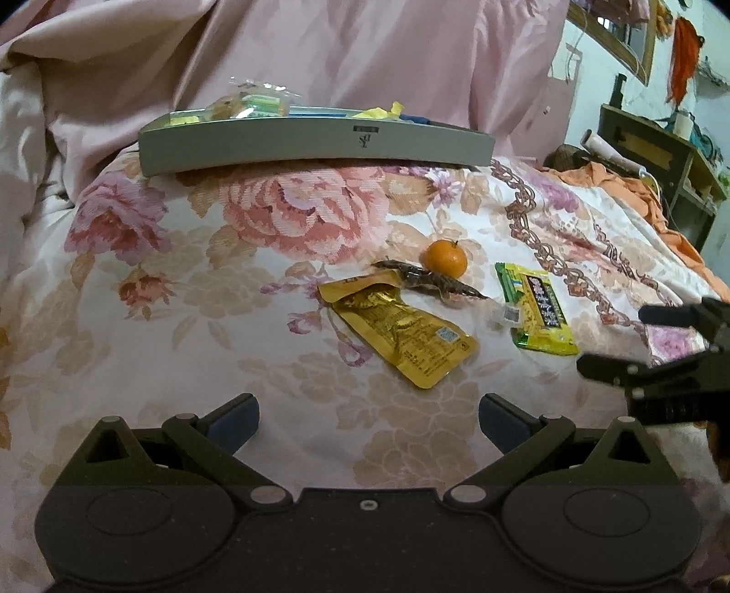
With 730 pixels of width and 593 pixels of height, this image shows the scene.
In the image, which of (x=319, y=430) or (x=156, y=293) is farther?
(x=156, y=293)

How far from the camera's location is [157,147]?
189 mm

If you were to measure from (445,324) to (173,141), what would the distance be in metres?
0.237

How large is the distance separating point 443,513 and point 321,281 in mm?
212

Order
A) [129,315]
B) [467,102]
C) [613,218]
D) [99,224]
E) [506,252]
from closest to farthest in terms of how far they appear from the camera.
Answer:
[129,315] < [99,224] < [506,252] < [613,218] < [467,102]

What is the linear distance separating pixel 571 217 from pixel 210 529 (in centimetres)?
48.9

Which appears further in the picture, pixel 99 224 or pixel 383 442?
pixel 99 224

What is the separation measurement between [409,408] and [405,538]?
0.442 feet

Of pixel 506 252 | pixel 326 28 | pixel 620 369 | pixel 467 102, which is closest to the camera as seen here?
pixel 620 369

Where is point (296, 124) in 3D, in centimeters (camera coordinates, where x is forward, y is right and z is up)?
(22.8, -5.5, 14.6)

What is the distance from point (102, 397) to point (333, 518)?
15.9 centimetres

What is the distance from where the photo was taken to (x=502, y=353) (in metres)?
0.226

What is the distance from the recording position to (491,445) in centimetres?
16.8

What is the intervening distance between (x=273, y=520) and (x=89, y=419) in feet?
0.473

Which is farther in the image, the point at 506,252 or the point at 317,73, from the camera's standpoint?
the point at 317,73

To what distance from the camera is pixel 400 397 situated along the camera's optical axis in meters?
0.186

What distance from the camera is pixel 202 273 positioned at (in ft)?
0.766

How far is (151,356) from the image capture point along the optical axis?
16.8 cm

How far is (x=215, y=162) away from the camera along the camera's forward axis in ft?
0.724

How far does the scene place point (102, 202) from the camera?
0.209 m

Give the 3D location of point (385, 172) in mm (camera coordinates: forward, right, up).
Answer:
(297, 16, 132)

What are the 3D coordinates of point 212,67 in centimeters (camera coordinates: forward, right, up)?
(38.3, -24.0, 38.2)

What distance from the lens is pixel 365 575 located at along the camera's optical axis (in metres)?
0.041
